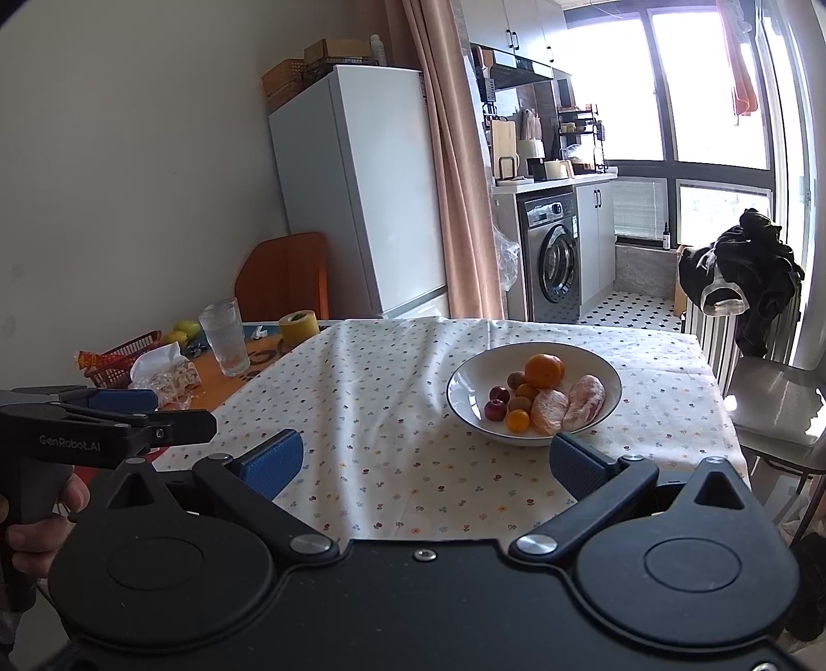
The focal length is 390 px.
Prompt: Measured horizontally, which side edge of the photo is a shorter distance from the red basket at pixel <113, 376>: right or left?
(1) right
(2) left
Response: 2

Prompt: If you cut the picture in two and binned the half with the small orange at pixel <543, 369>, which half, left or right, did you bin?
(1) right
(2) left
Response: 1

Prompt: Is the small orange at pixel <543, 369> closer to the left or right edge of the photo?
(1) left
(2) right
Response: 2

